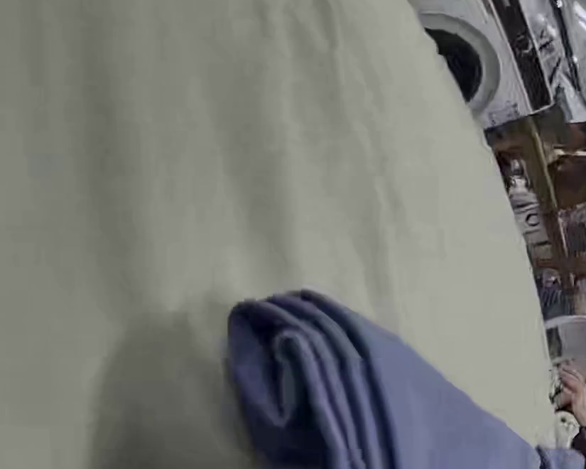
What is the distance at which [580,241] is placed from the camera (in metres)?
2.07

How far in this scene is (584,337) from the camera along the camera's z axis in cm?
129.3

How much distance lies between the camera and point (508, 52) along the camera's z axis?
1123 millimetres

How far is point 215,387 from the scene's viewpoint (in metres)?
0.09

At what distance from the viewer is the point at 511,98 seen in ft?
4.11
